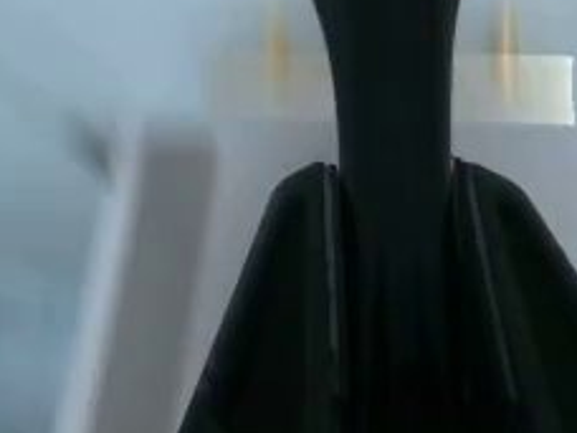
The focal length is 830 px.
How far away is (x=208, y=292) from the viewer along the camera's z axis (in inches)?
23.69

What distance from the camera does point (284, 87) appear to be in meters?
0.415

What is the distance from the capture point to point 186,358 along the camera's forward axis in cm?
58.0

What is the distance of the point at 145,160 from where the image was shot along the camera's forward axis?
19.73 inches
